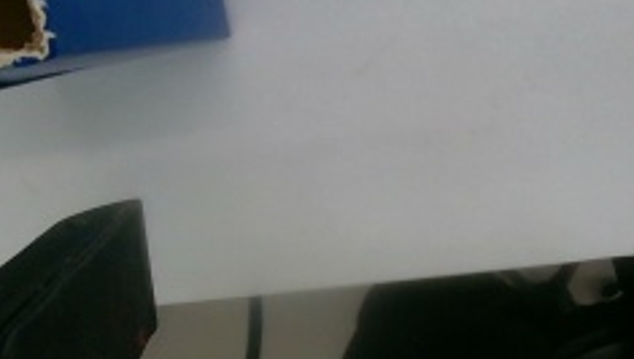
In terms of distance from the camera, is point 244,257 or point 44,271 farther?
point 244,257

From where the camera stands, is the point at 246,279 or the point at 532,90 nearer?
the point at 532,90

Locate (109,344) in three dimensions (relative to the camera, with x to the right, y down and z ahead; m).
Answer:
(-0.028, 0.022, 0.081)

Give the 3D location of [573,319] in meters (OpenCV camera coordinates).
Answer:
(0.256, 0.140, 0.566)

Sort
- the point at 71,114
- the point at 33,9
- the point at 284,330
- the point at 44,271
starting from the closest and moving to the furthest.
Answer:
the point at 44,271 → the point at 33,9 → the point at 71,114 → the point at 284,330

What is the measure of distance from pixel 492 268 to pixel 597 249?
5.7 cm

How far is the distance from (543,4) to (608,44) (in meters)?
0.038

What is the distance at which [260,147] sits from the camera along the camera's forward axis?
1.013 ft

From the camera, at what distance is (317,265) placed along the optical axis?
0.325 meters

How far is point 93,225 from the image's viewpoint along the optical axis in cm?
8.4

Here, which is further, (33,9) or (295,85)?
(295,85)

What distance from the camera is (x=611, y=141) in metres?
0.291

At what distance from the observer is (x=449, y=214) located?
0.309 metres

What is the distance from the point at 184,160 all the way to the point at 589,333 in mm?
430

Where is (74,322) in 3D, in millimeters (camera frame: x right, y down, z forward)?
(-29, 17, 72)

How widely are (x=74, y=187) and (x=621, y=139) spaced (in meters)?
0.291

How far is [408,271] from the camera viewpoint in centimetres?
32.1

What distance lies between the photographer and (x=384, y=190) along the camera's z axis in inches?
12.17

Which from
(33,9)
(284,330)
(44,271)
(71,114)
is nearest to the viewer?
(44,271)

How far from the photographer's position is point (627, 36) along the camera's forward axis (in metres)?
0.276

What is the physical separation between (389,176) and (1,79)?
18.7 cm

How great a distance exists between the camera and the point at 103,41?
163 mm

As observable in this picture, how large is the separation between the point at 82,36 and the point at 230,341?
0.918 metres
